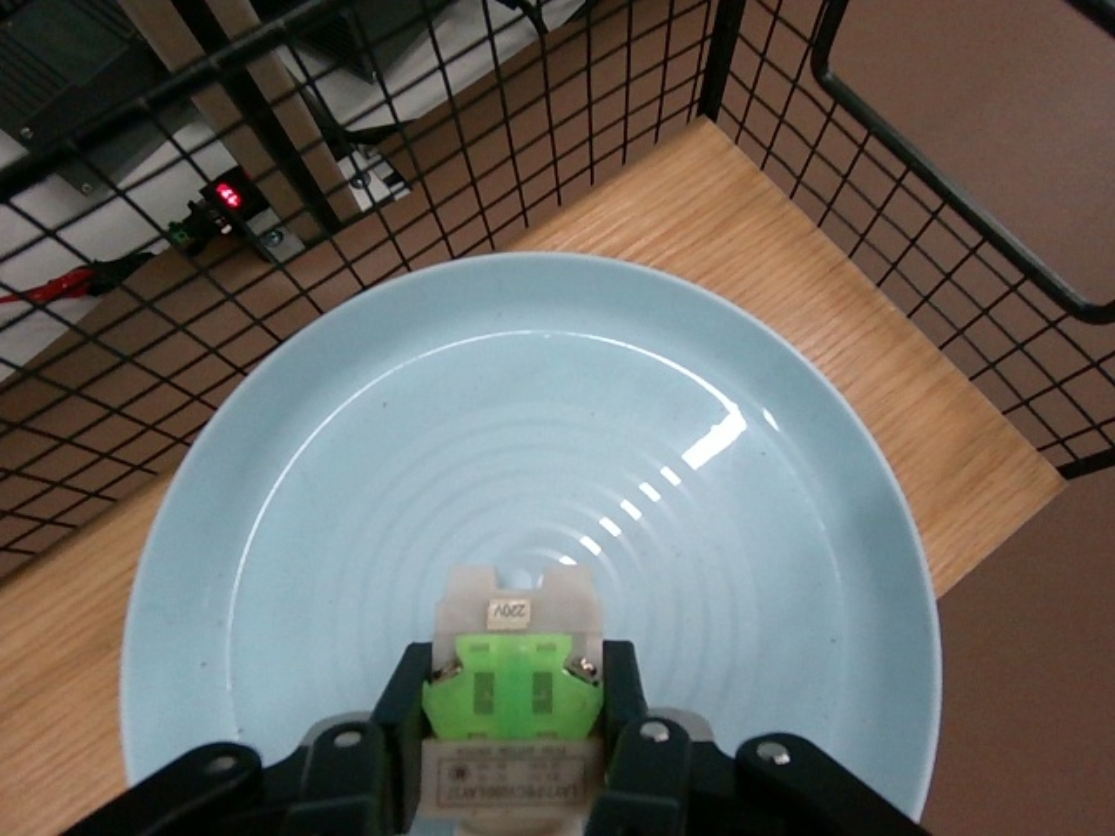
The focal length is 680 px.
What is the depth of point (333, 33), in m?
0.40
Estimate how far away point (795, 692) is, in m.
0.17
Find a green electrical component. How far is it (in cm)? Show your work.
Position in the image: (513, 688)
Opposite edges: (425, 687), (601, 687)
Size in pixels = 601 - 425 = 176 px
Real size ≈ 3.6 cm
Depth = focal length * real size / size in pixels = 680 * 3.6 / 176 = 13.9 cm
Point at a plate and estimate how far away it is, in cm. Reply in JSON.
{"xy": [525, 413], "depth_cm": 18.8}
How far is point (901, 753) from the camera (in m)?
0.15
